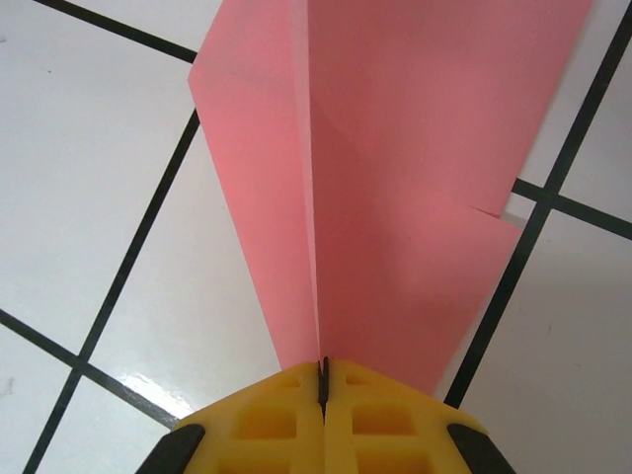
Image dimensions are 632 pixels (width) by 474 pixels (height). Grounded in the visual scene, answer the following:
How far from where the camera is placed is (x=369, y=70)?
108 millimetres

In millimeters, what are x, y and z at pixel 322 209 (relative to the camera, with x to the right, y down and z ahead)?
(2, -9, 108)

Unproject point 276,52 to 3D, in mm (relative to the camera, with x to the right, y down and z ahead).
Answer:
(-12, -56, 115)

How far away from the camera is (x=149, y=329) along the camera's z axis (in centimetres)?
11.5

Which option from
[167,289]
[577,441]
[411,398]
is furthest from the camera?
[167,289]

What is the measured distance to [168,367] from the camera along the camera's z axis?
4.44 inches

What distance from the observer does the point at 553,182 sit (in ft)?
0.33

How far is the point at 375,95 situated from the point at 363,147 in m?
0.01

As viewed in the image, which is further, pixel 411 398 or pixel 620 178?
pixel 620 178

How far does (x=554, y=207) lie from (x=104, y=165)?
131mm

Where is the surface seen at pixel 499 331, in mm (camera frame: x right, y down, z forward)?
(47, 23, 99)

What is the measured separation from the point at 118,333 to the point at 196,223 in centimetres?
4.1

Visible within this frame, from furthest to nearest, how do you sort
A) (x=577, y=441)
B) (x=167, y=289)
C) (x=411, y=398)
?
1. (x=167, y=289)
2. (x=577, y=441)
3. (x=411, y=398)

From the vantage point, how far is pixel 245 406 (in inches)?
2.79

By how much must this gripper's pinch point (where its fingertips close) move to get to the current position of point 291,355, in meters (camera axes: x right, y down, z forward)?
(-0.009, -0.003, 0.015)

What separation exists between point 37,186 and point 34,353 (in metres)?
0.05

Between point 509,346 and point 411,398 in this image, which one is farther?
point 509,346

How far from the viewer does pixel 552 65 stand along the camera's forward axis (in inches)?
3.99

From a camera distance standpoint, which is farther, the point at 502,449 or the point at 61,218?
the point at 61,218

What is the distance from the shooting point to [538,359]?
9.7 cm

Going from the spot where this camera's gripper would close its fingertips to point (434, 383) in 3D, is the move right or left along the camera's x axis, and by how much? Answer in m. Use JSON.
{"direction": "right", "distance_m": 0.028}

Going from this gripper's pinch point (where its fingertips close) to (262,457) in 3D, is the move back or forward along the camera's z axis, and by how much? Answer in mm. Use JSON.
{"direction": "back", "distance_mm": 35}

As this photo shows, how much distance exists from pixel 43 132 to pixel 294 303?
10.1 centimetres

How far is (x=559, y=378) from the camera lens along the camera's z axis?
95 millimetres

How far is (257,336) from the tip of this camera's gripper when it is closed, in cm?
2.6

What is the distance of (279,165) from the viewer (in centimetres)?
11.2

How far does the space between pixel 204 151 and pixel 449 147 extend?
0.07 meters
